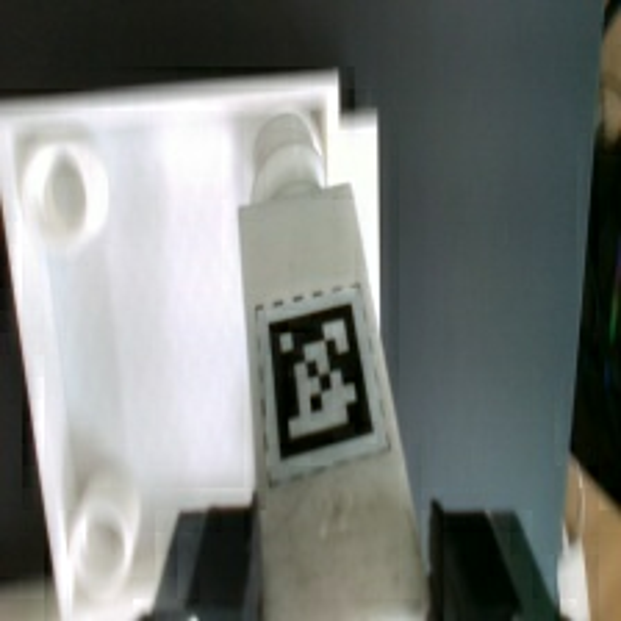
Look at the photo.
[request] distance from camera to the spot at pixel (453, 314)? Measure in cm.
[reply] 28.6 cm.
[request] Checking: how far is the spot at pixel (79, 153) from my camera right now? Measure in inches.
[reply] 9.0 in.
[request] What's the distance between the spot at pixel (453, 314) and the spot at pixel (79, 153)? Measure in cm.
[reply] 22.6 cm.
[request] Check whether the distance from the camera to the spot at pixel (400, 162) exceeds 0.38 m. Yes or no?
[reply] No.
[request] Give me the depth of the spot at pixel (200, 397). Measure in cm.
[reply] 26.3 cm.
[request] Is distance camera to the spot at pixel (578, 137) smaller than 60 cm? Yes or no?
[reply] Yes.
